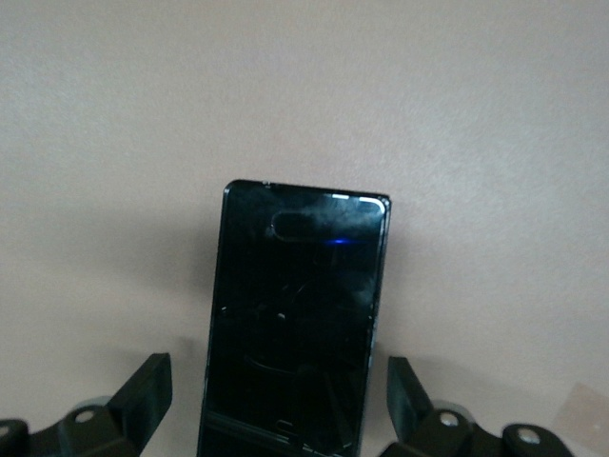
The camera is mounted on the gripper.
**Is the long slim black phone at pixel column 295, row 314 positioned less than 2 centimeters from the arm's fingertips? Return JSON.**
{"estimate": false}

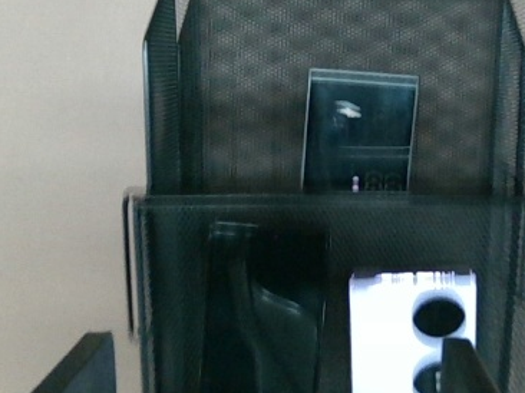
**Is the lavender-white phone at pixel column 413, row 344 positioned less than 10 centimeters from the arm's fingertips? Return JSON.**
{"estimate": false}

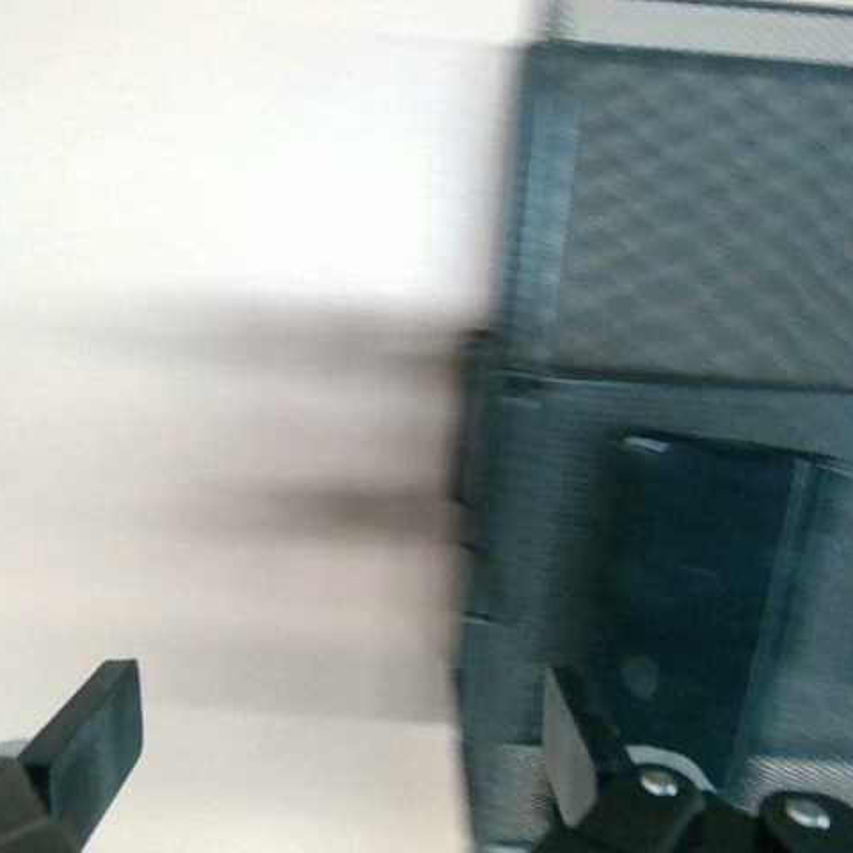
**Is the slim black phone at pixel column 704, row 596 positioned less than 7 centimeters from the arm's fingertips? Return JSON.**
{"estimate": false}

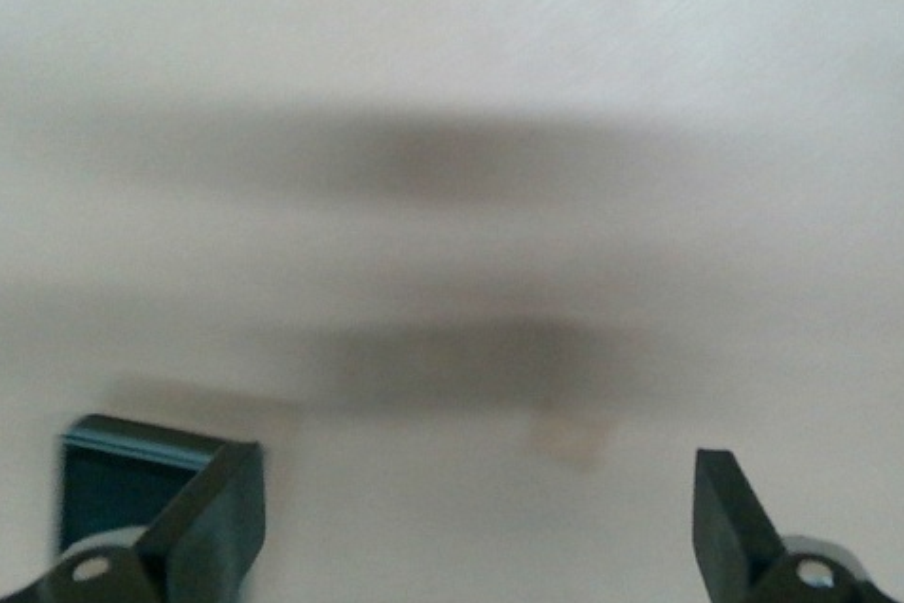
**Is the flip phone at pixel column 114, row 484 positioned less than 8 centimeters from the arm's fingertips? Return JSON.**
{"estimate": false}

